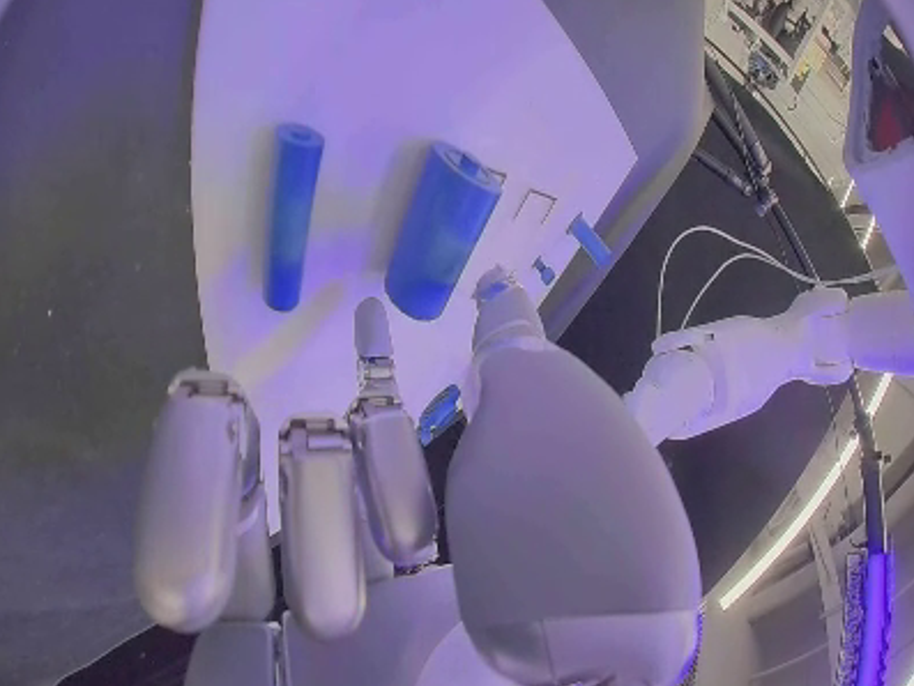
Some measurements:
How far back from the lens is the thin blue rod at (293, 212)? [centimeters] 7.9 centimeters
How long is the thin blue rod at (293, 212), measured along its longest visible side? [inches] 2.0 inches
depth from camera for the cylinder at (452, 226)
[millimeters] 112 millimeters
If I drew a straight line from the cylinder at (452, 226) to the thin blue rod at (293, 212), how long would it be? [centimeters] 5.8 centimeters
